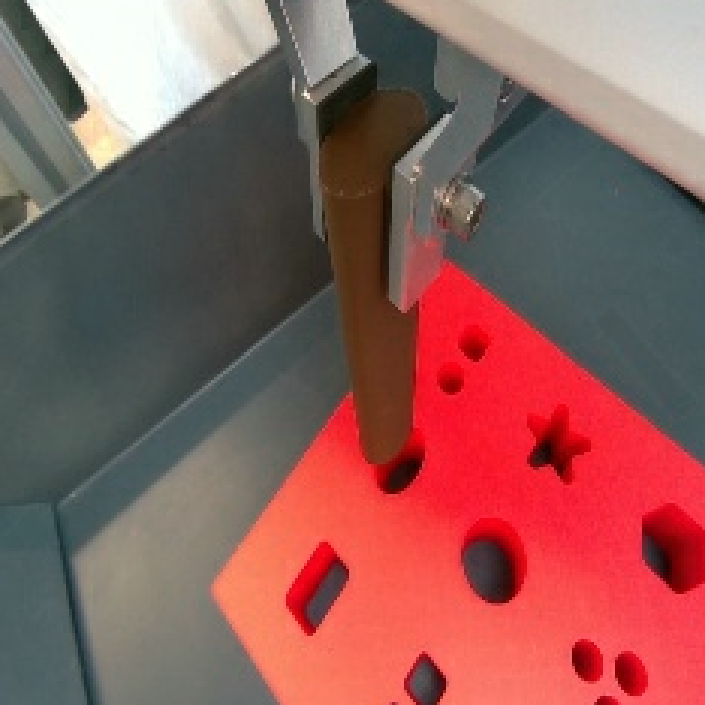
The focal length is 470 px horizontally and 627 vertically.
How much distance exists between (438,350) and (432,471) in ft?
0.206

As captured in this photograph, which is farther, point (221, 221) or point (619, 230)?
point (619, 230)

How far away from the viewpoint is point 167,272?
33.1 cm

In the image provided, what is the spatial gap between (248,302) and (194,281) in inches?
1.84

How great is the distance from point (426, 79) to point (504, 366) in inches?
6.89

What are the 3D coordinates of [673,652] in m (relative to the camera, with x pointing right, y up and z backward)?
(0.161, -0.113, -0.237)

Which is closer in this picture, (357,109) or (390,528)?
(357,109)

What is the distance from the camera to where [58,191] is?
1.062ft

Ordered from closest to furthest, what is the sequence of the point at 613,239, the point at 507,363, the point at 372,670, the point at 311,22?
1. the point at 311,22
2. the point at 372,670
3. the point at 507,363
4. the point at 613,239

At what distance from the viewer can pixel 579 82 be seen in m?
0.067

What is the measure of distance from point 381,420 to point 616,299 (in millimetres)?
255

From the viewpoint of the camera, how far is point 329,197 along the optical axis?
0.119 m

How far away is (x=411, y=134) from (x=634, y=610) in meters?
0.231

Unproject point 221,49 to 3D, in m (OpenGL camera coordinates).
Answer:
(-0.123, 0.214, -0.436)

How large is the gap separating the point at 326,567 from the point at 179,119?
238 millimetres

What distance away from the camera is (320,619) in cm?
30.9

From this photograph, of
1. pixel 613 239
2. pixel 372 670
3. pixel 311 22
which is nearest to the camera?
pixel 311 22

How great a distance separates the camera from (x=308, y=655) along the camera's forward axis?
10.29 inches

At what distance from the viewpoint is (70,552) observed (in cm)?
35.6

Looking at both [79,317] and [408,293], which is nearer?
[408,293]

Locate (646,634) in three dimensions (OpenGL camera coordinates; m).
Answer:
(0.151, -0.109, -0.241)

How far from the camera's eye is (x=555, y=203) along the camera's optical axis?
15.89 inches

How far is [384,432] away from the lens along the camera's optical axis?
8.51 inches
